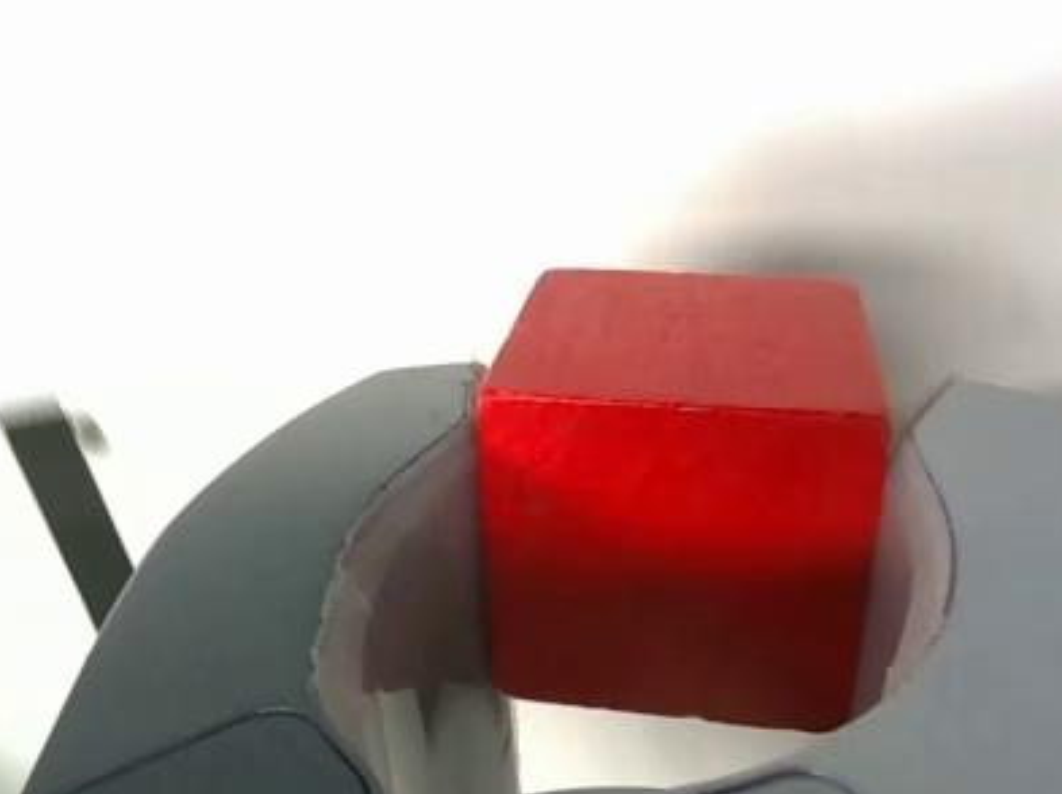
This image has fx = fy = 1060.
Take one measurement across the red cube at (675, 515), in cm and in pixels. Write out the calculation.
Physical span ≈ 5.4 cm
Endpoints: (660, 712), (694, 273)
Span in pixels = √((694 - 660)² + (712 - 273)²) = 440 px
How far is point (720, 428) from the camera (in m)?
0.10
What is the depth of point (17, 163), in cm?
23.7
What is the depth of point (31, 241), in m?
0.24
